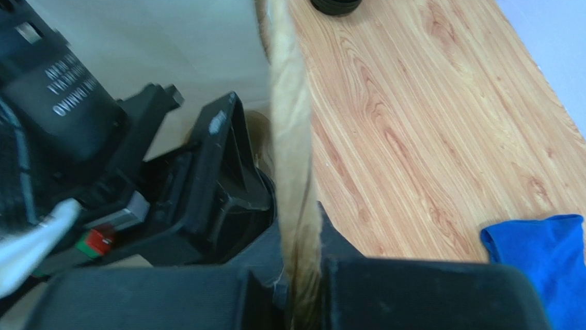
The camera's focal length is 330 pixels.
As far as I can tell, pixel (74, 192) is 104 mm from the camera.
The distance from the camera to pixel (515, 84) comes out to 561 mm.
From where the picture was taken, pixel (465, 230) is about 468 mm away.
The distance from the camera to pixel (423, 219) comes out to 458 mm.
The estimated depth of pixel (433, 144) from the camera is 493 mm.
